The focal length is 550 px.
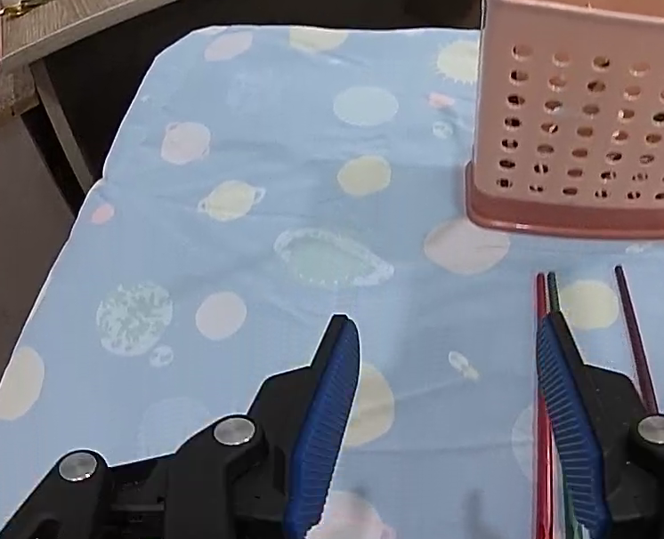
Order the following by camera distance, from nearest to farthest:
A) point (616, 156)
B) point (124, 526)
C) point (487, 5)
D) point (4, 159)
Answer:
1. point (124, 526)
2. point (487, 5)
3. point (616, 156)
4. point (4, 159)

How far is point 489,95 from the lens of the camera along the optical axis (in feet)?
0.825

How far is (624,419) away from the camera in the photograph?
7.9 cm

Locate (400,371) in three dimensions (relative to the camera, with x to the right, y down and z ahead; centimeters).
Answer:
(3.2, 5.1, 26.8)

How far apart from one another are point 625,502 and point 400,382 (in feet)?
0.656

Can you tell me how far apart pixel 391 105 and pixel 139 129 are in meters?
0.205

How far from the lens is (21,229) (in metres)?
0.613

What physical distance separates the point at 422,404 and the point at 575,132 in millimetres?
156

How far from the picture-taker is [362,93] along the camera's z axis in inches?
15.62

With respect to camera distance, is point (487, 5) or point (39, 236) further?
point (39, 236)

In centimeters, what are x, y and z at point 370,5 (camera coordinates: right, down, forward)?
(6.6, -54.4, 104.3)

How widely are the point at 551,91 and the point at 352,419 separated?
0.604ft

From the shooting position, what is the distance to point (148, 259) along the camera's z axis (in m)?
0.334

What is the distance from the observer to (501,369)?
0.260 m

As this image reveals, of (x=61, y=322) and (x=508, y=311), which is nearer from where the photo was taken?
(x=508, y=311)

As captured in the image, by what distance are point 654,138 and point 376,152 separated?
181 millimetres

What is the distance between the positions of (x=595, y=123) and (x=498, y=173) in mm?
63

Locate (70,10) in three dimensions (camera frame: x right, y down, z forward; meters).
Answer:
(-0.285, -0.248, 0.477)

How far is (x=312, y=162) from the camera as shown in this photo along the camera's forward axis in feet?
1.191

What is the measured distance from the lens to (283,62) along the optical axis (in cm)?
42.8

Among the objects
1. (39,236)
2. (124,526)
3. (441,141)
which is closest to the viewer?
(124,526)

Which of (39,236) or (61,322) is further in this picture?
(39,236)

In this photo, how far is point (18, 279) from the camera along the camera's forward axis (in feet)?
2.132
